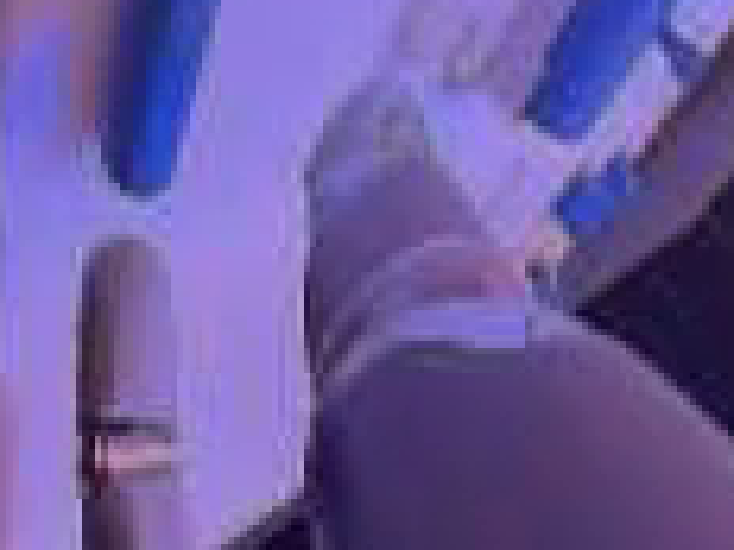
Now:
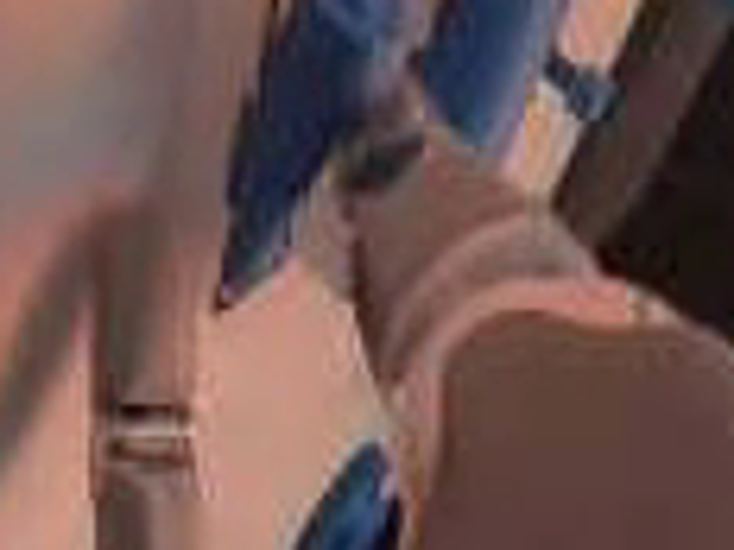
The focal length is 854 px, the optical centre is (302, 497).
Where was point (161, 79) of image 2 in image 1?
out of view
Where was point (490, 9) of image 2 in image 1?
out of view
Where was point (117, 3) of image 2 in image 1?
out of view
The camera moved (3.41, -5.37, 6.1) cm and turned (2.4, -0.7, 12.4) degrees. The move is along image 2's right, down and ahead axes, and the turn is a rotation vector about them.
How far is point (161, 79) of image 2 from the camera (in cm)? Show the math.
Match in image 1: out of view, so can't triangulate
Depth by eye: about 11.6 cm
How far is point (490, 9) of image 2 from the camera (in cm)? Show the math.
Match in image 1: out of view, so can't triangulate
Depth by eye: about 12.4 cm
